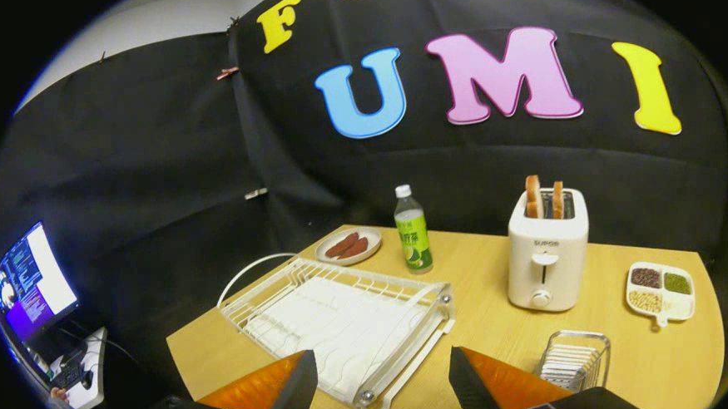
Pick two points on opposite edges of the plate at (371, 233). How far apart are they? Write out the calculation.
Real span ≈ 18.6 cm
Edge pixels: (316, 255), (380, 239)
Span in the image = √((380 - 316)² + (255 - 239)²) = 66 px
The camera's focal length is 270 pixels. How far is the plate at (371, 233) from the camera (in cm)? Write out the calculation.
Distance from the camera = focal length · real span / span in the image = 270 · 18.6 / 66 = 76.1 cm
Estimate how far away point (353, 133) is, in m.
0.753
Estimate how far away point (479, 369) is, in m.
0.111
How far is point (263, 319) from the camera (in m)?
0.535
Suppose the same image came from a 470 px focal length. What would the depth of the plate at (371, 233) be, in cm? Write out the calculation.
Distance from the camera = focal length · real span / span in the image = 470 · 18.6 / 66 = 132.5 cm
